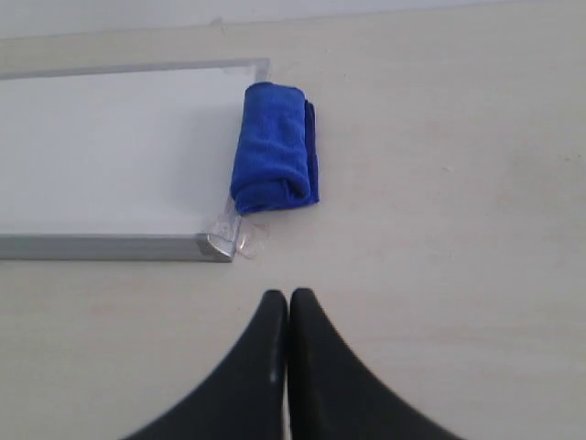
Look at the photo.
Quick sanity check: the whiteboard near (x=111, y=148) more than 300 mm out from the camera? Answer: Yes.
checking depth order, pixel (x=573, y=311) or the blue cloth near (x=276, y=148) nearer the camera? Answer: Pixel (x=573, y=311).
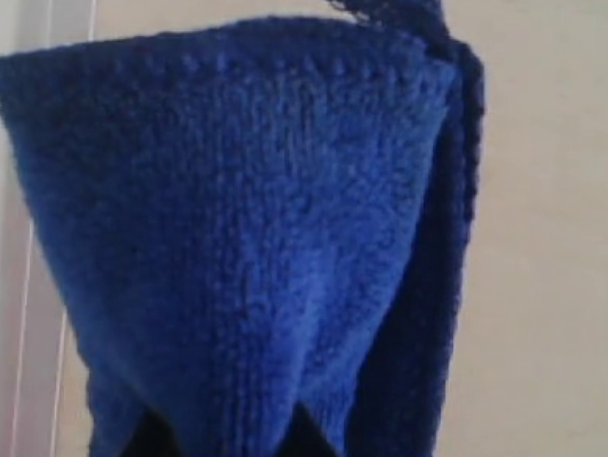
Quick sanity check: the blue cloth near (x=230, y=218) more than 40 mm out from the camera? Answer: Yes.
checking depth order, pixel (x=16, y=5) or pixel (x=571, y=312) nearer the camera? Answer: Pixel (x=16, y=5).
